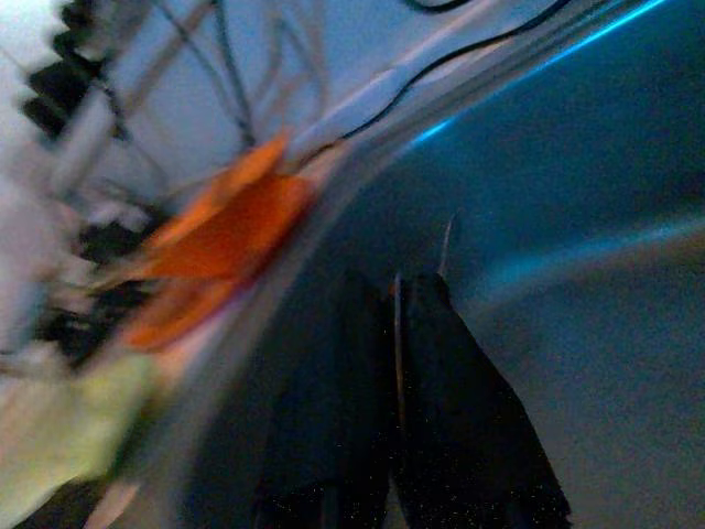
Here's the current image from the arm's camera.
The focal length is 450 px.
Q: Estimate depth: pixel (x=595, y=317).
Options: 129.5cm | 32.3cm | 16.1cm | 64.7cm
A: 32.3cm
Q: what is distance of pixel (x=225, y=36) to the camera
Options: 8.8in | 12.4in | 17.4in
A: 17.4in
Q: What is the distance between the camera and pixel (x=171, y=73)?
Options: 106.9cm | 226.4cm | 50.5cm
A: 50.5cm
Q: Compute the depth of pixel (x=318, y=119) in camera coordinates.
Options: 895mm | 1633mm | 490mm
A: 490mm
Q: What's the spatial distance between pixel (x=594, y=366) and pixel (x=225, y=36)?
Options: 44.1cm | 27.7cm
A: 44.1cm
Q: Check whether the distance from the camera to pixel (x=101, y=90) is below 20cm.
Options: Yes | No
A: No
